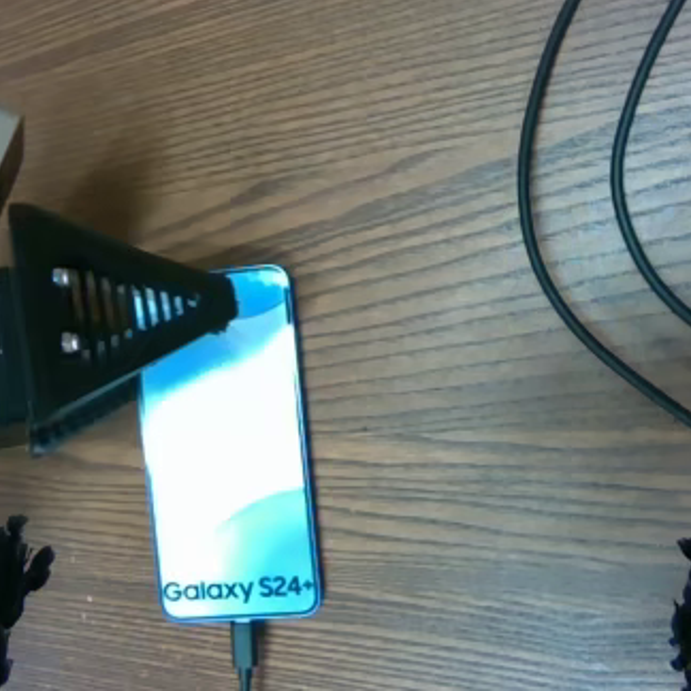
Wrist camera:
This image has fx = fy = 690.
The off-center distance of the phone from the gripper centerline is 6.7cm to the left.
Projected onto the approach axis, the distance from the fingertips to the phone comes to 20.6cm.
